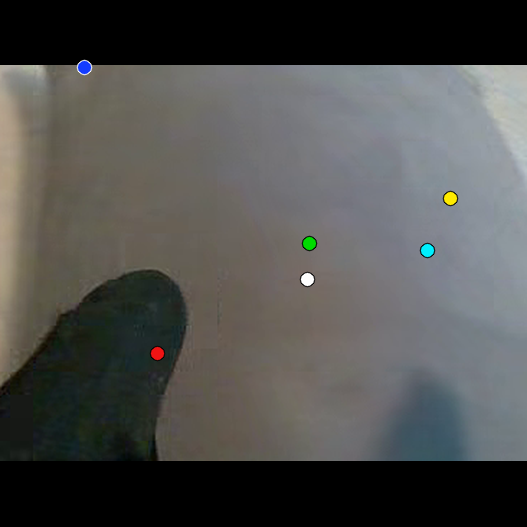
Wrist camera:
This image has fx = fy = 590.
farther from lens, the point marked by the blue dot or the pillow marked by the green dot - The point marked by the blue dot.
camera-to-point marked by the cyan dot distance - 0.18 meters.
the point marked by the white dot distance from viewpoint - 0.16 meters.
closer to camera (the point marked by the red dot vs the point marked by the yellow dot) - The point marked by the red dot.
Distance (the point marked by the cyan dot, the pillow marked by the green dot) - 0.04 meters.
